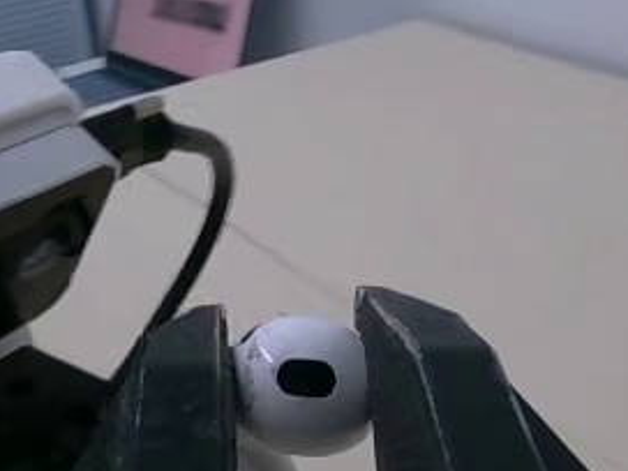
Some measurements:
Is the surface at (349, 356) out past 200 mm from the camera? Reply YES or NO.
NO

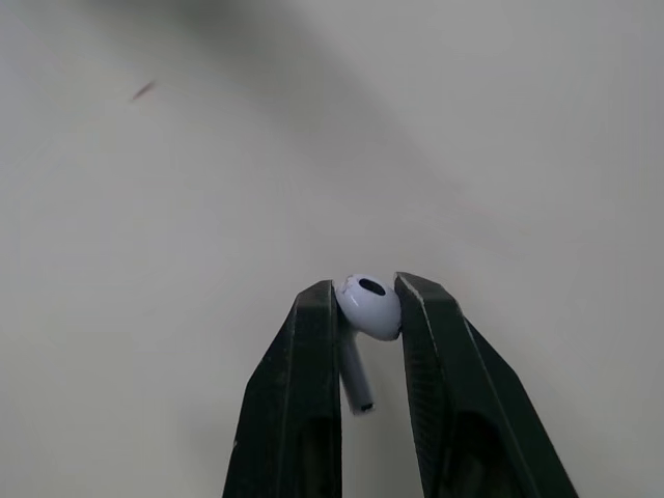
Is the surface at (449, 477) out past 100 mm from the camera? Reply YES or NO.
NO

